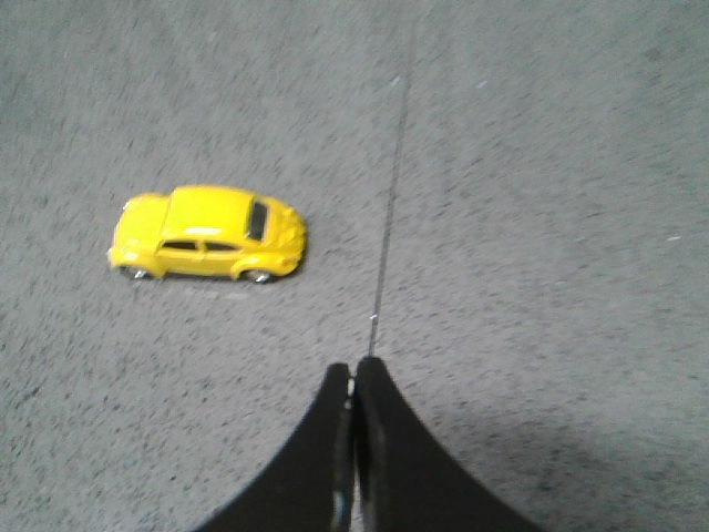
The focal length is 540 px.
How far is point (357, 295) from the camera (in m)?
0.299
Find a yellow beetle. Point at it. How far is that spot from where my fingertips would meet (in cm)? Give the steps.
Where the fingertips would meet: at (365, 402), depth ≈ 11.7 cm
Yellow beetle: at (203, 229), depth ≈ 28.3 cm
Ahead = object depth − fingertip depth = 28.3 − 11.7 = 16.6 cm
Right of the fingertips ≈ -8.0 cm
Down from the fingertips ≈ -4.4 cm
Total distance = √(ahead² + right² + down²) = √(16.6² + (-8.0)² + (-4.4)²) = 18.9 cm
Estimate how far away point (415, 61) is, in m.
0.394
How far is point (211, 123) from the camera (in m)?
0.371
